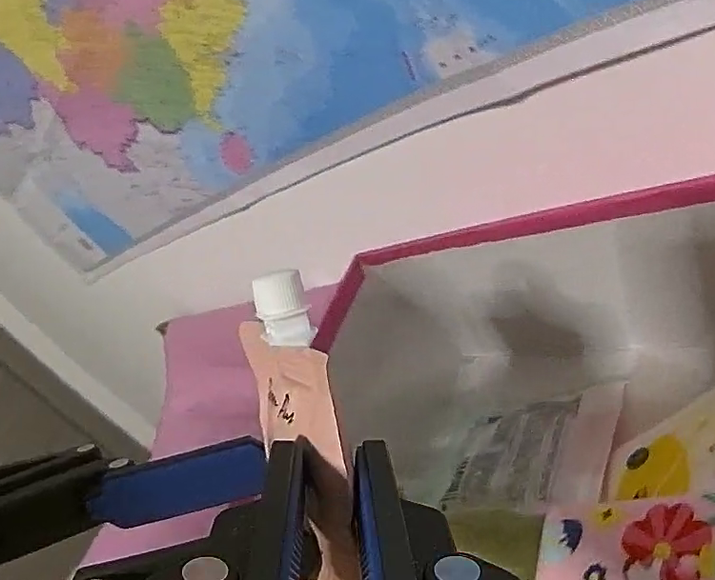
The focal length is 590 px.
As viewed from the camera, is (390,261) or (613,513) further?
(390,261)

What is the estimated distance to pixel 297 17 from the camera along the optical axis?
0.263 m

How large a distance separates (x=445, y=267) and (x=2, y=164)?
1.960ft

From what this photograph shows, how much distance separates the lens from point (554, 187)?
10.81 inches

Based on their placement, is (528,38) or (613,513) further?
(528,38)

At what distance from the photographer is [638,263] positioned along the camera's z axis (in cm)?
20.8

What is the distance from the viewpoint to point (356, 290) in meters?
0.292

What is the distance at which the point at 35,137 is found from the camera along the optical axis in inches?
19.99

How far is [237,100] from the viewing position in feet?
1.092

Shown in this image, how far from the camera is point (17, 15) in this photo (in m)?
0.360

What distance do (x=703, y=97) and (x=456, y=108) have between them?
11.4cm

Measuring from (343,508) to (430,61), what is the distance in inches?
8.10

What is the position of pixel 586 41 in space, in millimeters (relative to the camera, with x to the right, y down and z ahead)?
(91, -98, 204)

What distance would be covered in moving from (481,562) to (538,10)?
0.203 meters

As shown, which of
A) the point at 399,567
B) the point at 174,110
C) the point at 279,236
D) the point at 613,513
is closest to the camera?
the point at 399,567

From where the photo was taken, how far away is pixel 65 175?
538 mm

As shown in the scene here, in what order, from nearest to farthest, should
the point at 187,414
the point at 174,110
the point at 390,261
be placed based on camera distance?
1. the point at 390,261
2. the point at 174,110
3. the point at 187,414

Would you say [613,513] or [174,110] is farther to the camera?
[174,110]

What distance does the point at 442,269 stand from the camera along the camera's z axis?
272 millimetres

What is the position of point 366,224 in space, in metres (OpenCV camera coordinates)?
(0.006, -0.042, 0.372)

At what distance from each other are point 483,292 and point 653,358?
0.086 metres

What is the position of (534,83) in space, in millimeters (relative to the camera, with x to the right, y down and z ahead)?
(76, -88, 231)

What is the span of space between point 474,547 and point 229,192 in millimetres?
313
